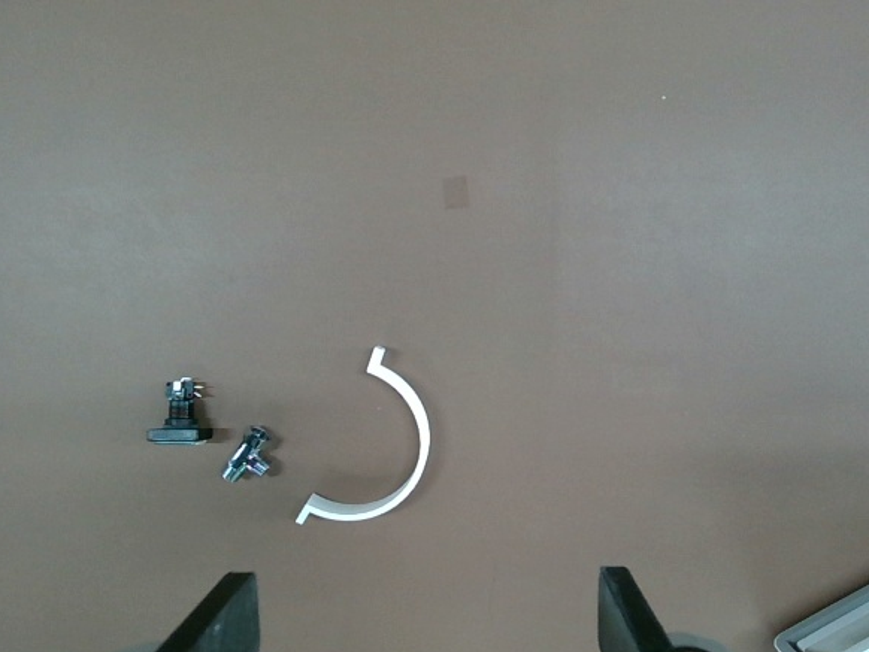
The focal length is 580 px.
Compared with the jaws, is the white curved strip seen at 318,506 on the left or the right?
A: right
B: left
=> B: left
What is the distance between the camera and the white curved strip seen at 318,506?
A: 26.8 cm
B: 124.3 cm
C: 57.7 cm
=> C: 57.7 cm
